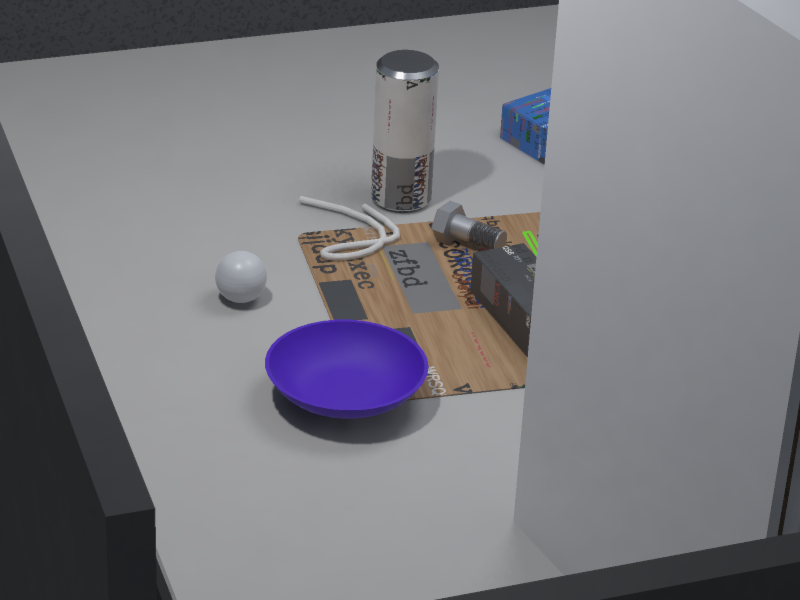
- the can near (404, 130) camera depth (meters): 1.90
- the ball near (241, 276) observed depth (meters): 1.79
- lens-to-bolt near (465, 228) distance (meters): 1.89
